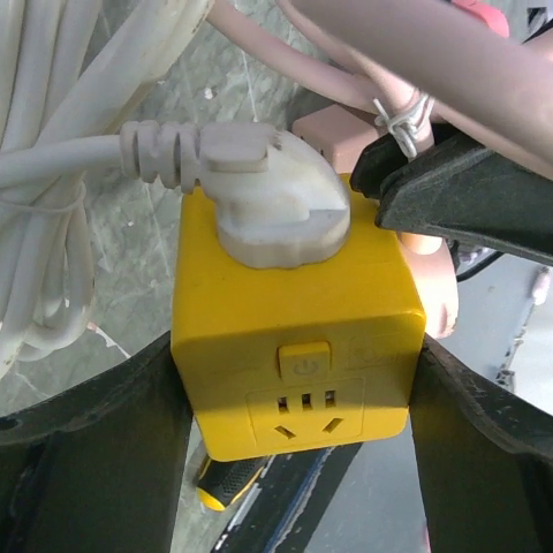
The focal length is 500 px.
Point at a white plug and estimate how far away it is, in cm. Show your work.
Pixel: (272, 184)
Edges: (174, 125), (335, 253)
Size in the image = √((335 − 174)² + (253 − 125)²) = 206 px
True size ≈ 4.5 cm
Depth = focal length × true size ÷ size in the image = 500 × 4.5 ÷ 206 = 10.9 cm
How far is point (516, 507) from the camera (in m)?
0.06
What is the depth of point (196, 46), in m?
0.23
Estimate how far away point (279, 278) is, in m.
0.12
